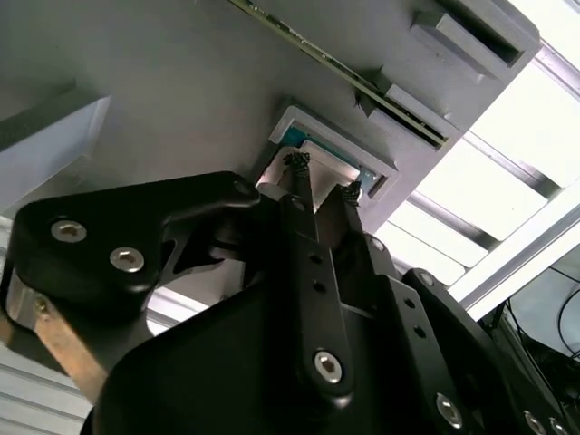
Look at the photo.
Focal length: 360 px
Range to the spot at pixel (522,319)? Give it in cm. 122.1
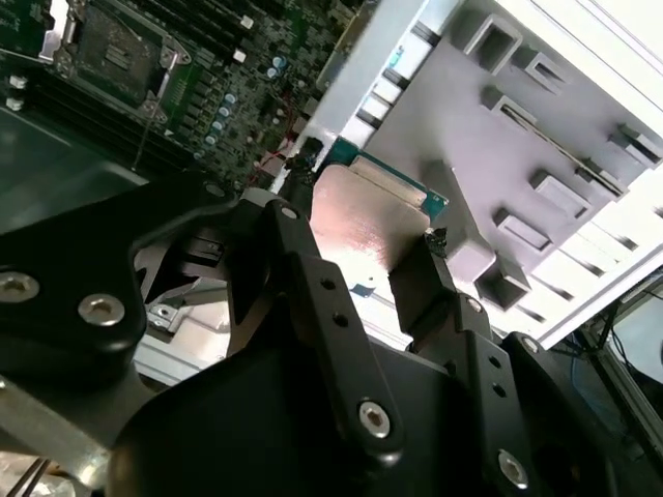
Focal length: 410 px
Range to the spot at pixel (421,327)? Give it in cm. 12.9
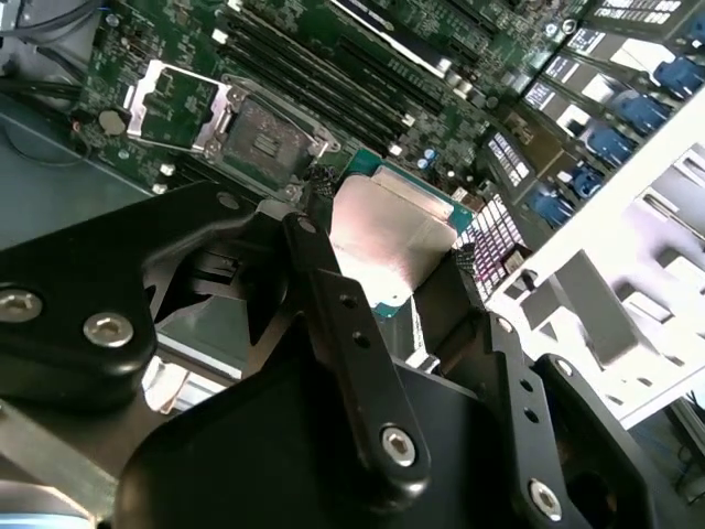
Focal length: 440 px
Range to the spot at pixel (249,83)? Give it in cm. 32.6
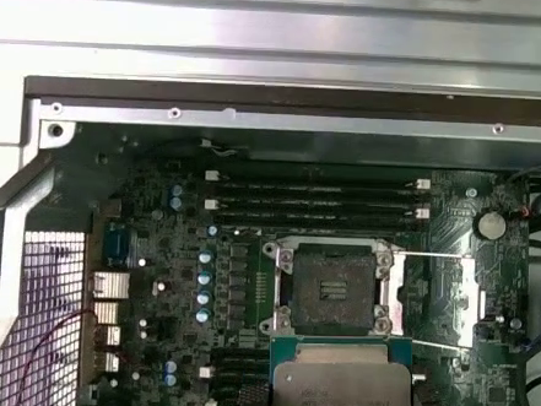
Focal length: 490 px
Range to the spot at pixel (423,340)? Give it in cm. 34.0
